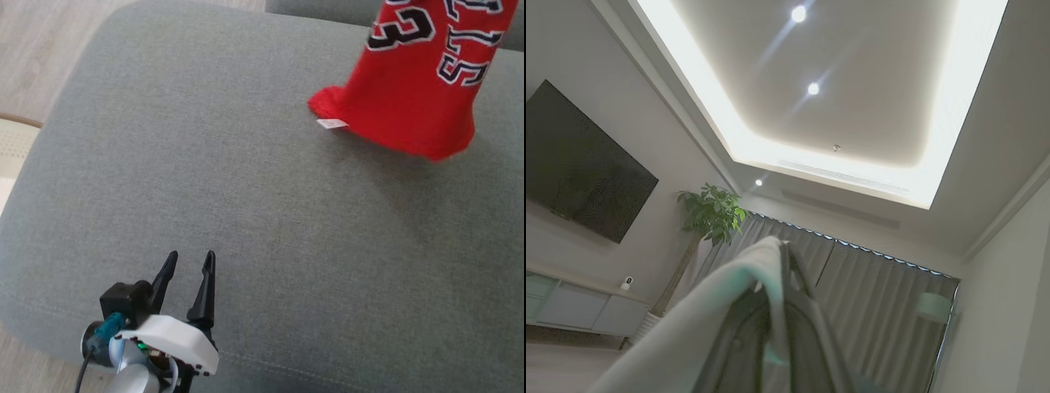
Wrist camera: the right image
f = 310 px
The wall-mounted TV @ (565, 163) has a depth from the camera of 217.0 centimetres.
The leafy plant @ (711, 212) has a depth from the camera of 342.7 centimetres.
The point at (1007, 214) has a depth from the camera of 234.9 centimetres.
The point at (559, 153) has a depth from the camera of 212.1 centimetres.
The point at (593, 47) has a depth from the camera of 224.9 centimetres.
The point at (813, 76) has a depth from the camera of 238.9 centimetres.
